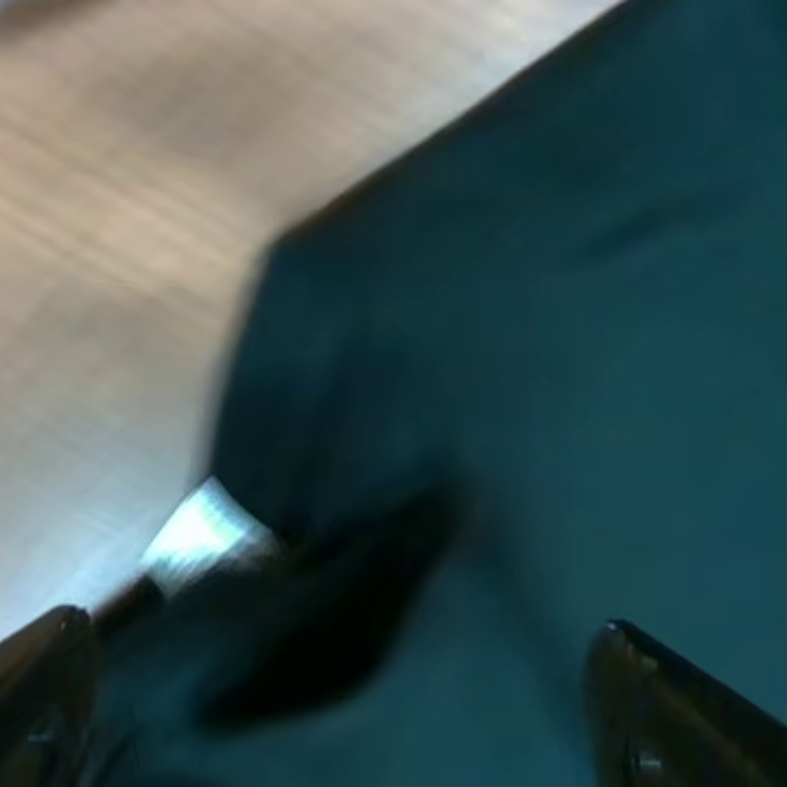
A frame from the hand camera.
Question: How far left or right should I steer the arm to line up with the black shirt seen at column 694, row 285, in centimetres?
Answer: 9.9 cm right

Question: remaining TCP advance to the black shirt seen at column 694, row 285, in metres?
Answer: 0.122 m

